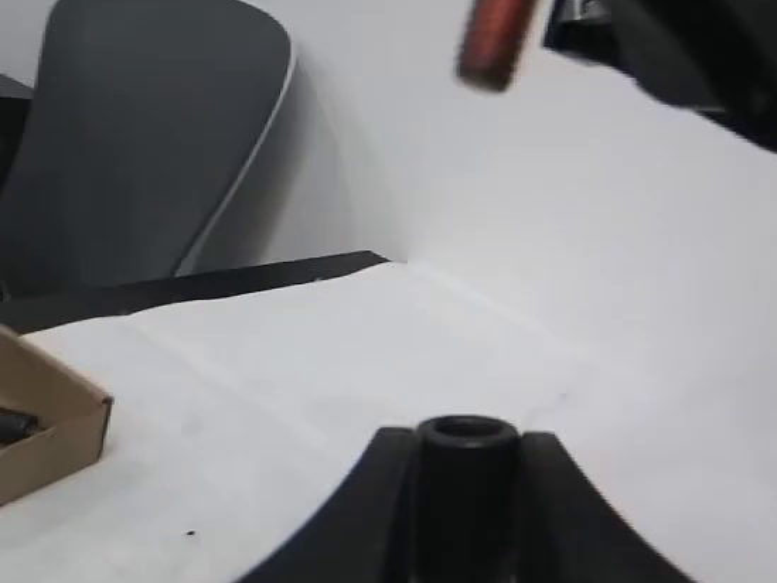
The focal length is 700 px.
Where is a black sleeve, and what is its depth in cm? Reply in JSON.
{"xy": [459, 538], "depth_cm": 10.5}
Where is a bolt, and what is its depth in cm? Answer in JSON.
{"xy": [497, 36], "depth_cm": 8.9}
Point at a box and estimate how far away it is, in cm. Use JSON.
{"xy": [50, 412], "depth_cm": 41.7}
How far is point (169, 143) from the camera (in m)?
0.918
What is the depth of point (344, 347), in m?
0.622
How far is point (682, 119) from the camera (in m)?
0.689
